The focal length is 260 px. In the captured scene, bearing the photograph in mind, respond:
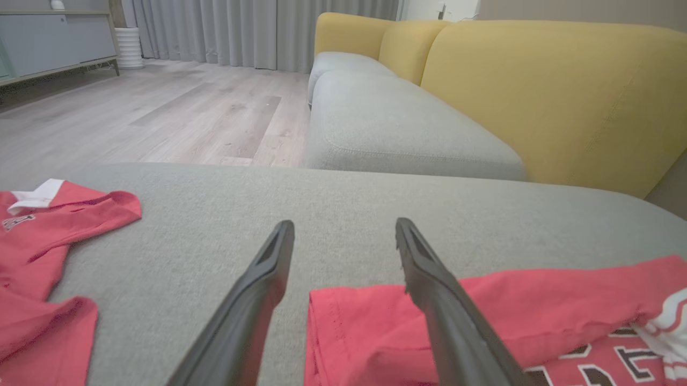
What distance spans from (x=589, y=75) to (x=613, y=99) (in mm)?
84

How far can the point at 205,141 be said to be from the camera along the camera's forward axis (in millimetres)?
1340

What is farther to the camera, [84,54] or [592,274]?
[84,54]

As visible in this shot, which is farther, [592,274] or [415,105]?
[415,105]

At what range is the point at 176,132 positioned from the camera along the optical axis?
1385 millimetres

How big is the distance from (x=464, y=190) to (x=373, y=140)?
29.0 cm

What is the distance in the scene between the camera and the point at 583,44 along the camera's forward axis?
1.971 ft

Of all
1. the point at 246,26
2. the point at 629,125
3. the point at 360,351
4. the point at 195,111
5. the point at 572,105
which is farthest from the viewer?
the point at 246,26

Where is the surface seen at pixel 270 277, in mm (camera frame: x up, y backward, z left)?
(-22, -77, 21)

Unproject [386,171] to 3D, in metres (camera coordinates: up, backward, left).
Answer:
(0.077, -0.615, -0.100)

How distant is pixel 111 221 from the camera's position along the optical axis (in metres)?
0.249

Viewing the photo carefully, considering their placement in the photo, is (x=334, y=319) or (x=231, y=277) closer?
(x=334, y=319)

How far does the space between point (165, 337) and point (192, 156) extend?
120.2 cm

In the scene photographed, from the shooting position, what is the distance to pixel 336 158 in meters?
0.610

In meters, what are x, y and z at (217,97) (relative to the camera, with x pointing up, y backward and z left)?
(0.843, -2.041, 0.986)

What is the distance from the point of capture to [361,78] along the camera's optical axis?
1240mm

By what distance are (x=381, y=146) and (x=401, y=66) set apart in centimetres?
150.3

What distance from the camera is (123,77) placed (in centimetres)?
228.2

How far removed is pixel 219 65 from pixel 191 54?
1.241 ft

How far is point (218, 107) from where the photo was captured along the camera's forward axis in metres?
1.813

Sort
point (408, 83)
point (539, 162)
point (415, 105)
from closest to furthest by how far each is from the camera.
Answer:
point (539, 162), point (415, 105), point (408, 83)

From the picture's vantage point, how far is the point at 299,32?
10.522 feet

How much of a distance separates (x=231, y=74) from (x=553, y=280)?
132.48 inches
